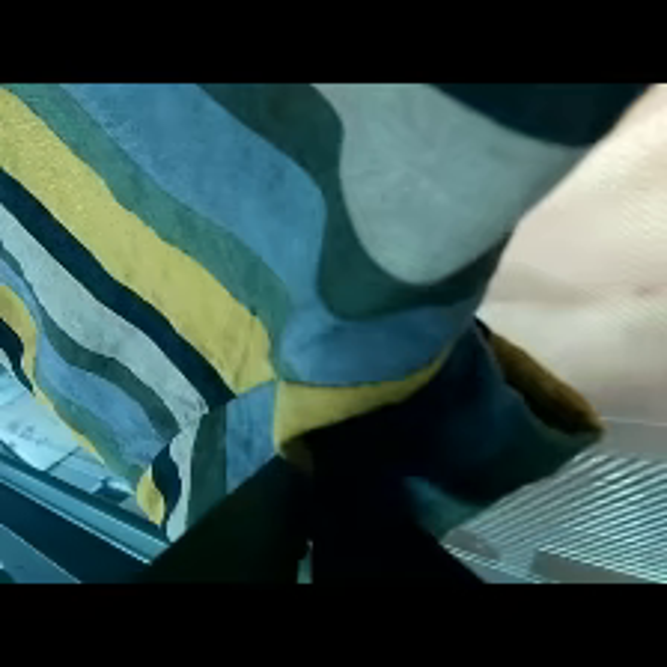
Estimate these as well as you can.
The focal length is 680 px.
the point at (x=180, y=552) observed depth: 105 millimetres
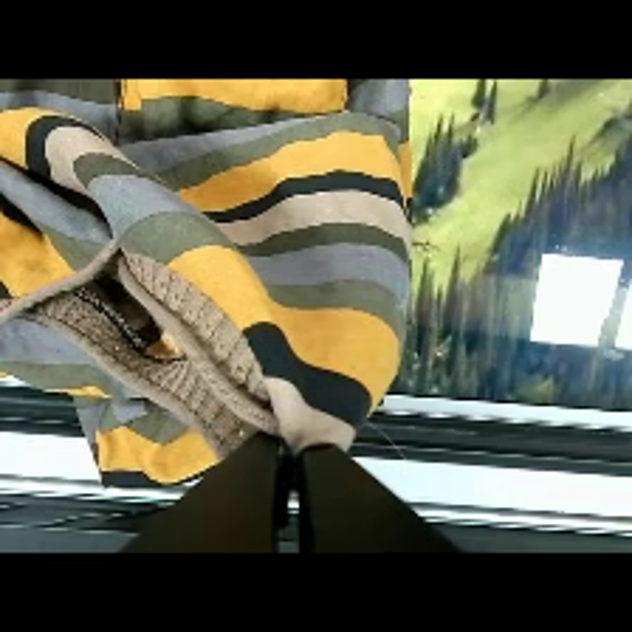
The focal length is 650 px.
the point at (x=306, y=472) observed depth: 131 millimetres
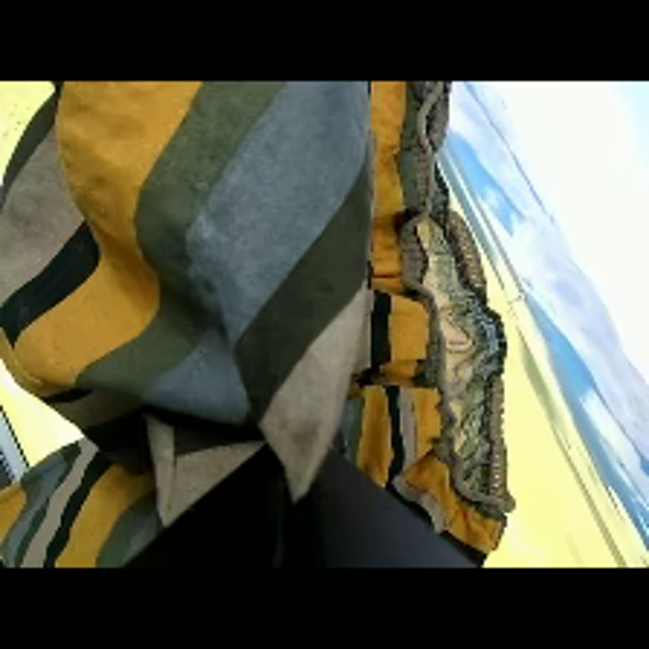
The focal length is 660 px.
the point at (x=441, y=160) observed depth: 537 millimetres
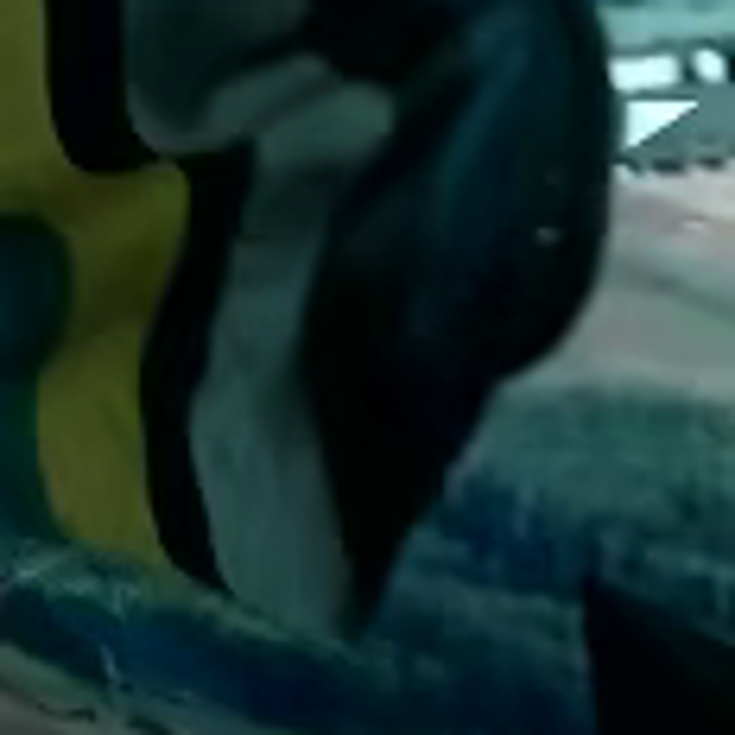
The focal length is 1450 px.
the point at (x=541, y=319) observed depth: 203 millimetres
